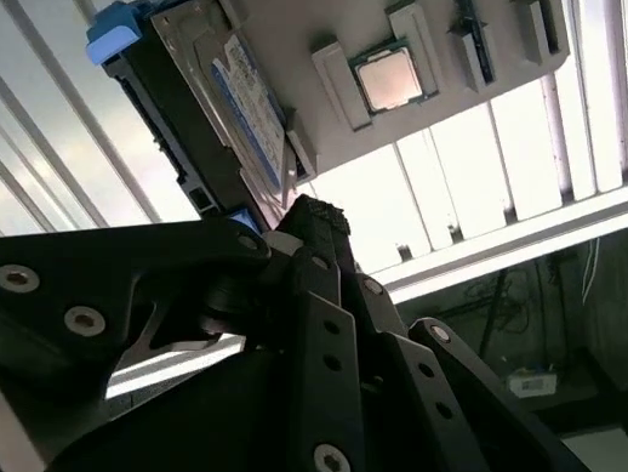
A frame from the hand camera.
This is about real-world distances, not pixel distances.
The Euclidean distance from the spot at (578, 280) to the spot at (33, 46) measures 146.6 cm.
The Euclidean distance from the spot at (246, 263) to the spot at (624, 436) measures 170.7 cm.
The Euclidean distance from the spot at (405, 347) to the spot at (251, 223) measures 9.1 cm.
Between the spot at (578, 280) and the spot at (57, 265), the one more in the foreground is the spot at (57, 265).
Between the spot at (251, 223) and the spot at (624, 436), the one more in the foreground is the spot at (251, 223).
Of the spot at (405, 347) and the spot at (33, 46), the one farther from the camera is the spot at (33, 46).
